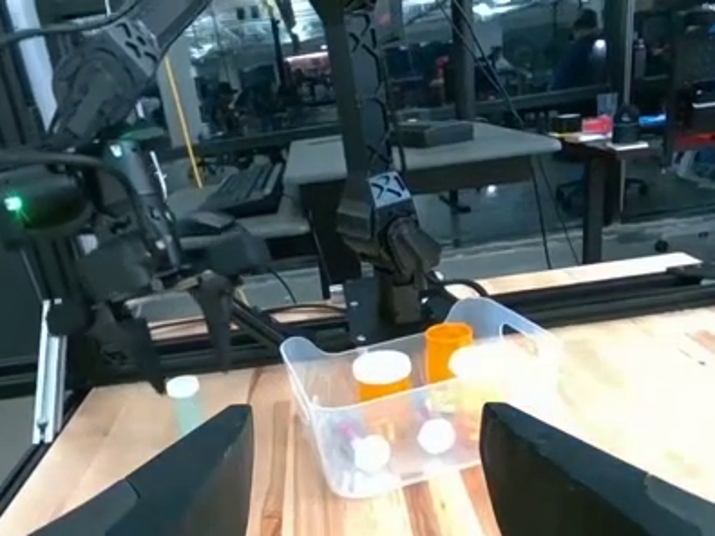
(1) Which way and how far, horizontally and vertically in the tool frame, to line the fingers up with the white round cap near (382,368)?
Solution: It's 3.7 cm to the right and 13.4 cm down in the gripper's frame.
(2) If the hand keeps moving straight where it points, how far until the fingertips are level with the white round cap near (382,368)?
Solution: The white round cap near (382,368): 31.6 cm.
